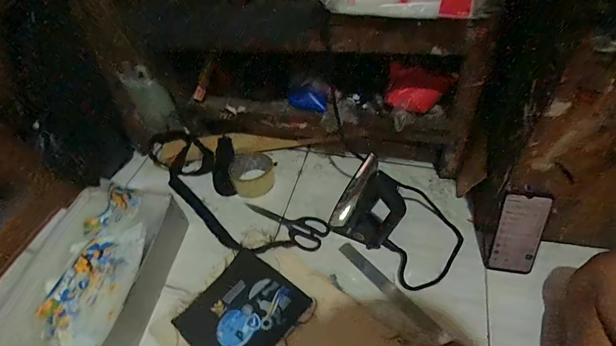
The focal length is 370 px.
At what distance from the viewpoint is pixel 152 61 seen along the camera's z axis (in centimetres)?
76.2

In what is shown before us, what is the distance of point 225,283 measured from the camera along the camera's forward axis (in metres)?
0.649

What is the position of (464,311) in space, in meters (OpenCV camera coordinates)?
(0.252, 0.222, 0.589)

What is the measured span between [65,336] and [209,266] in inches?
9.47

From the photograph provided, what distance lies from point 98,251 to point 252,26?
0.486 m

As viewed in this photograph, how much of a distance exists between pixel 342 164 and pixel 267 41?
12.24 inches

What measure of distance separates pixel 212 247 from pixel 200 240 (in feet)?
0.112

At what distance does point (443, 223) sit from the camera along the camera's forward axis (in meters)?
0.682

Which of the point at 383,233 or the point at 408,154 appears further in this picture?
the point at 408,154

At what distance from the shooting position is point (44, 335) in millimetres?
577

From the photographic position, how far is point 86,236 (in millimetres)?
683

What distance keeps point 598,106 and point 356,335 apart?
443mm

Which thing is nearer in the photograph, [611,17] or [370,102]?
[611,17]

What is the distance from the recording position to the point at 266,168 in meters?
0.814

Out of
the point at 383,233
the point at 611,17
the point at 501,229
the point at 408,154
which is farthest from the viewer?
the point at 408,154

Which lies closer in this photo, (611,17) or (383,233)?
(611,17)

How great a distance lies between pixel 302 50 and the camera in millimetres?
634

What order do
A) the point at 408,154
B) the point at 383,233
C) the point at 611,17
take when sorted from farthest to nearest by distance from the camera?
the point at 408,154, the point at 383,233, the point at 611,17

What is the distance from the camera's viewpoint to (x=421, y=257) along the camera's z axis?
66.3 centimetres

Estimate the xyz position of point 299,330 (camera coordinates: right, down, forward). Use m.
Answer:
(-0.014, 0.248, 0.576)

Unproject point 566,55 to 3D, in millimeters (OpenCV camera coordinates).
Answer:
(340, -155, 484)

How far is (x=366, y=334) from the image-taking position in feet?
1.858

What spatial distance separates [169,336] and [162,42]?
542 mm
